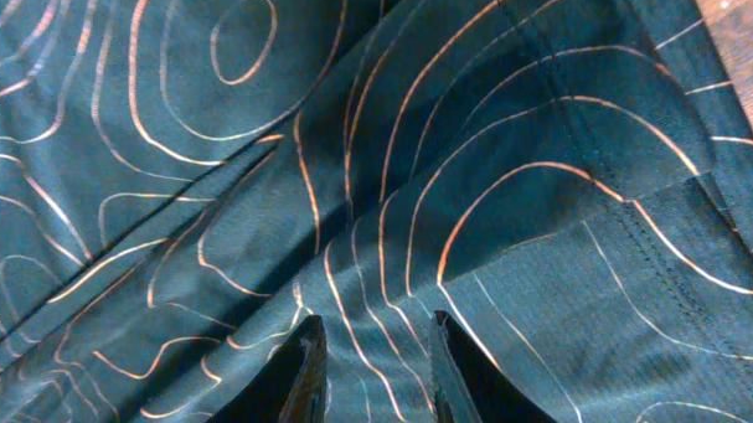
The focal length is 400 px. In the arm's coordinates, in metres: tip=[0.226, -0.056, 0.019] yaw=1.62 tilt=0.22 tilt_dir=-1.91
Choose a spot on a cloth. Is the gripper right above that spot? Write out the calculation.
Cloth: at (369, 151)
Spot straight below the gripper: (391, 291)
Gap right in the picture: about -0.008 m
Gap up in the picture: about 0.039 m
Picture right, in the arm's axes = (cos(yaw), sin(yaw)) = (cos(1.62), sin(1.62)) = (-0.049, 0.999)
Picture up, in the arm's axes = (-sin(yaw), cos(yaw)) = (-0.999, -0.049)
Move = gap right * picture right + gap up * picture up = -0.008 * (-0.049, 0.999) + 0.039 * (-0.999, -0.049) = (-0.039, -0.010) m
New position = tip + move = (0.226, -0.056) + (-0.039, -0.010) = (0.187, -0.066) m
Length of the move = sqrt((-0.039)^2 + (-0.010)^2) = 0.040 m
Lined up (within 0.02 m)? 0.040 >= 0.02, so no
